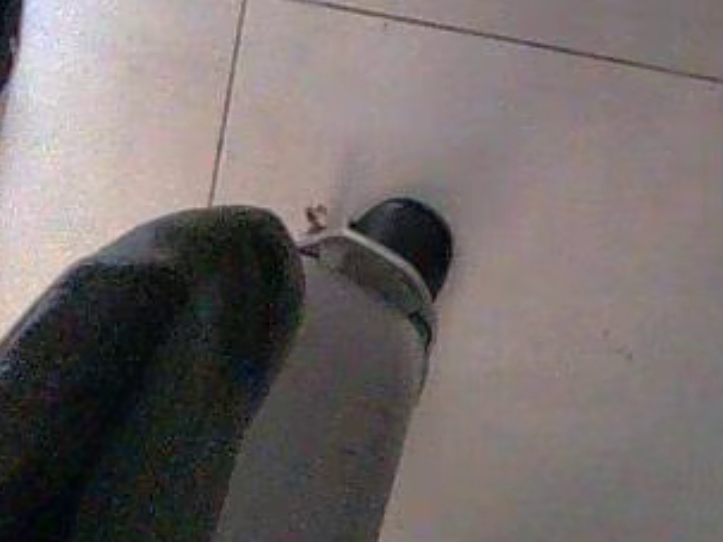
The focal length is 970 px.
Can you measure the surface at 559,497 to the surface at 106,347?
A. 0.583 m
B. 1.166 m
A. 0.583 m

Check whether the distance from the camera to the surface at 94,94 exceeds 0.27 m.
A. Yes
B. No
A. Yes

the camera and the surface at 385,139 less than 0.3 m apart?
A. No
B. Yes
A. No

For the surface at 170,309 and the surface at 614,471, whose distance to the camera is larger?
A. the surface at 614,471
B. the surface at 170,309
A. the surface at 614,471

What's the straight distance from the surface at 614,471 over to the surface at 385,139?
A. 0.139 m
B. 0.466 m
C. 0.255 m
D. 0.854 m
C. 0.255 m

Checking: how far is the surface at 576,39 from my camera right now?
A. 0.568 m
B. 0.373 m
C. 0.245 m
A. 0.568 m

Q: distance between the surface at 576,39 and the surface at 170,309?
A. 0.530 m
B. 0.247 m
A. 0.530 m

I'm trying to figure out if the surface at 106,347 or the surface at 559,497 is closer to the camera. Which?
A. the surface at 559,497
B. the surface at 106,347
B. the surface at 106,347

